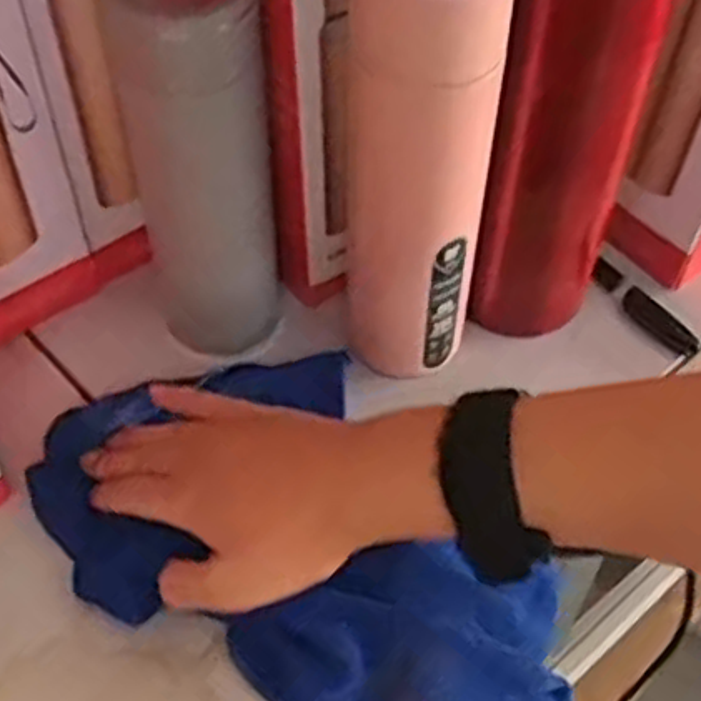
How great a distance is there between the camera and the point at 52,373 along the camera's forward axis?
556 mm

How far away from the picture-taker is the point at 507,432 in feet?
1.260

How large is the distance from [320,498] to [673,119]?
0.281 m

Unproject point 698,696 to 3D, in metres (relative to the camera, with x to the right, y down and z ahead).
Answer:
(0.469, 0.467, 1.339)

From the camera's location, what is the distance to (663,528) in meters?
0.364

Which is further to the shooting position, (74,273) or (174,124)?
(74,273)

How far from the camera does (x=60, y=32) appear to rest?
0.465 meters

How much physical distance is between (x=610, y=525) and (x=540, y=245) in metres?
0.211

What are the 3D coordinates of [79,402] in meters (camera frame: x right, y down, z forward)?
(-0.145, 0.028, 0.545)

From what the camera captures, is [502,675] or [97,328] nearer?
[502,675]

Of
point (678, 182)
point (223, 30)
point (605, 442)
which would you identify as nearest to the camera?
point (605, 442)

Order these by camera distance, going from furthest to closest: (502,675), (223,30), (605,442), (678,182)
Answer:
(678,182)
(502,675)
(223,30)
(605,442)

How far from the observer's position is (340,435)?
0.431 meters

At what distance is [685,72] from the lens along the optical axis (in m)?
0.508

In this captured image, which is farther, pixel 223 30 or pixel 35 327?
pixel 35 327

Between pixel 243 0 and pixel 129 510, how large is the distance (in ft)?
0.750

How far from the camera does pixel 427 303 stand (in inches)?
19.84

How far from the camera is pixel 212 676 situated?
45.4 cm

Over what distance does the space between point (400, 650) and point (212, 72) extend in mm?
265

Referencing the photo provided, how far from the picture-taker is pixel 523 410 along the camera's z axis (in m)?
0.386

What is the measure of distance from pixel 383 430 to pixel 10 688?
0.683ft

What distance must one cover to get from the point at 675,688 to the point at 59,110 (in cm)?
118.1

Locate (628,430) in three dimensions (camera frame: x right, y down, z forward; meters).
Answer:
(0.100, 0.029, 0.361)
